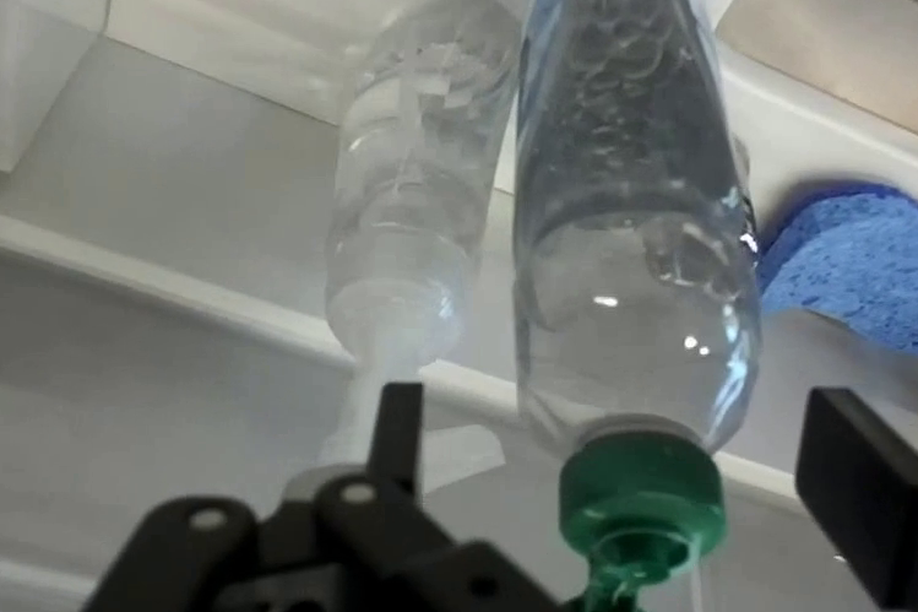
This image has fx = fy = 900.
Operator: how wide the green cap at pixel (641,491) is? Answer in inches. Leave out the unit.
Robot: 1.2
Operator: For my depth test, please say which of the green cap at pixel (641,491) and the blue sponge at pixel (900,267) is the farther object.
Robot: blue sponge
